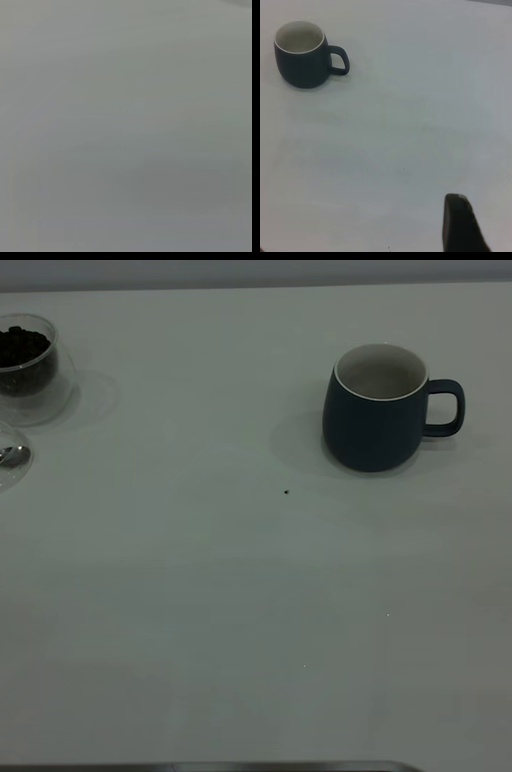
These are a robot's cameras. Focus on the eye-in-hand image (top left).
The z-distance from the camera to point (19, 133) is 53 centimeters.
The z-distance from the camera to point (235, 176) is 50 centimeters.
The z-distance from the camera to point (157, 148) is 51 centimeters.
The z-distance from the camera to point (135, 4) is 57 centimeters.
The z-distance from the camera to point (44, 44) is 56 centimeters.
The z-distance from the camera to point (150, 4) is 57 centimeters.
